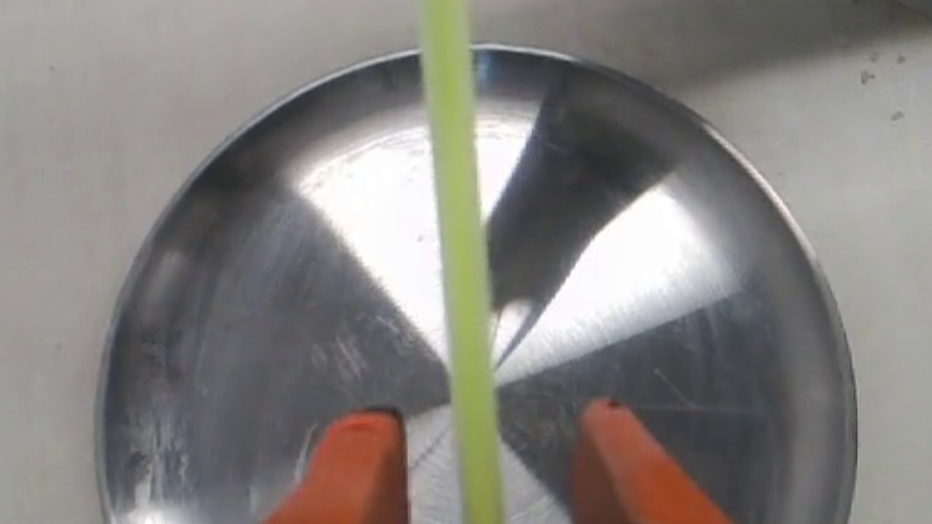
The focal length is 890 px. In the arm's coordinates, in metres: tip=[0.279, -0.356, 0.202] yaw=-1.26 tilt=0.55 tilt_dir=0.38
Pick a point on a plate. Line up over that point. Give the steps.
Plate: at (263, 322)
Spot straight below the gripper: (507, 425)
Error right in the image ~ -0.091 m
Error up in the image ~ 0.037 m
Image right, in the arm's axes = (cos(yaw), sin(yaw)) = (cos(-1.26), sin(-1.26)) = (0.306, -0.952)
Image up, in the arm's axes = (-sin(yaw), cos(yaw)) = (0.952, 0.306)
Move = error right * image right + error up * image up = -0.091 * (0.306, -0.952) + 0.037 * (0.952, 0.306) = (0.007, 0.098) m
Target = tip + move = (0.279, -0.356) + (0.007, 0.098) = (0.286, -0.258) m
Distance to move = sqrt(0.007**2 + 0.098**2) = 0.098 m
Lined up before moving (within 0.02 m)? 0.098 >= 0.02, so no
